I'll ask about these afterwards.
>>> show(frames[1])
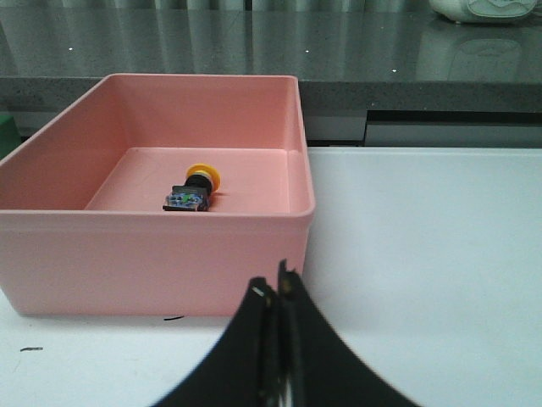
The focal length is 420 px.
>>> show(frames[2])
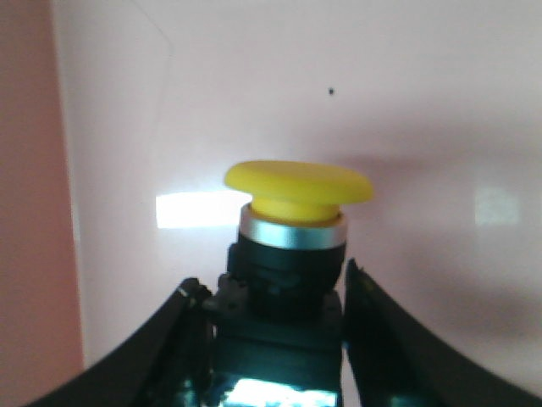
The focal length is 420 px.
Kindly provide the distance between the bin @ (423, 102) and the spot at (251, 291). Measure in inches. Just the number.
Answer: 5.1
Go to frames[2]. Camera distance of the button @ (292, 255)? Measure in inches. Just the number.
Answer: 3.8
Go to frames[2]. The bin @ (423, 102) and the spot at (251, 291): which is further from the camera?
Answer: bin @ (423, 102)
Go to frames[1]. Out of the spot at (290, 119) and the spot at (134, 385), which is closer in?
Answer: spot at (134, 385)
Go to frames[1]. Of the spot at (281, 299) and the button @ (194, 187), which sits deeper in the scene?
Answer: button @ (194, 187)
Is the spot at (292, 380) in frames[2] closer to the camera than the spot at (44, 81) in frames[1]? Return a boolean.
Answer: True
